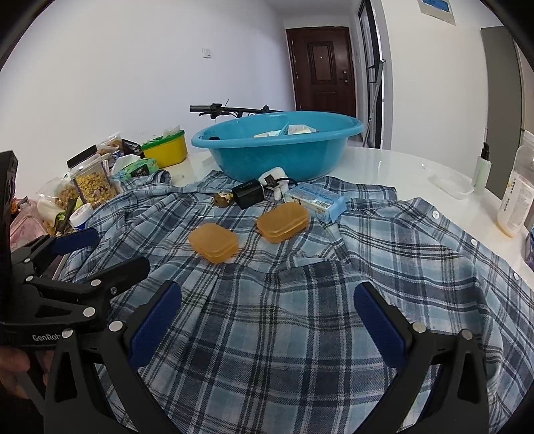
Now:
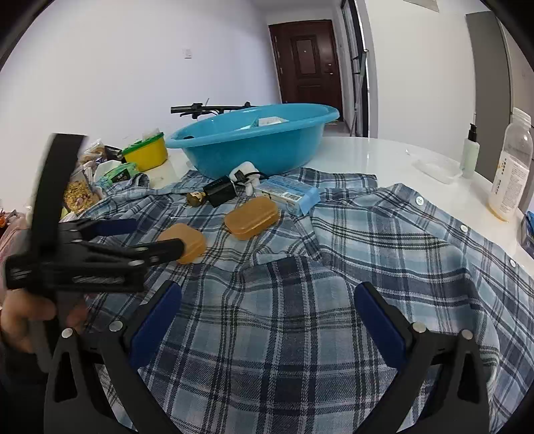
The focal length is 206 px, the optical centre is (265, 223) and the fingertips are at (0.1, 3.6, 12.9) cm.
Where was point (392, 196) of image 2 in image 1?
[411, 209]
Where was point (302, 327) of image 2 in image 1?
[337, 325]
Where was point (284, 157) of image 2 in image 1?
[311, 164]
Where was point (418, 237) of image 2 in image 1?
[434, 248]
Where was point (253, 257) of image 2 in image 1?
[289, 260]
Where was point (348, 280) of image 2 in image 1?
[376, 285]
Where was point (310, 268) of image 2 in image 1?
[344, 272]
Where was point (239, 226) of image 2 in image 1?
[272, 229]
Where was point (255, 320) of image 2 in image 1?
[294, 319]
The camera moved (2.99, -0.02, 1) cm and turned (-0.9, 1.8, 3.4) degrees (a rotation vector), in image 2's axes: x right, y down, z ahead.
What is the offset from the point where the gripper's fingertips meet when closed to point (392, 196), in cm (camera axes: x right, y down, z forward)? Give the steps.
Match in image 1: (411, 209)
Lens distortion: too large to triangulate
Depth by eye ≈ 22.9 cm
Right of the camera ≈ 16.5 cm
Down from the camera ≈ -3.5 cm
From the fingertips = (right, down, depth) − fingertips = (16.5, -3.5, 22.9) − (0.1, 3.6, 12.9) = (16.4, -7.1, 10.0) cm
If I closed now, would that point be between the fingertips? no
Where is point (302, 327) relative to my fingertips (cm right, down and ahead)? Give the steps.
Match in image 1: (337, 325)
Lens distortion: too large to triangulate
Depth by eye ≈ 13.5 cm
Right of the camera ≈ 2.7 cm
Down from the camera ≈ 7.6 cm
From the fingertips = (right, down, depth) − fingertips = (2.7, 7.6, 13.5) − (0.1, 3.6, 12.9) = (2.6, 4.0, 0.6) cm
If I closed now, would that point be between the fingertips? no
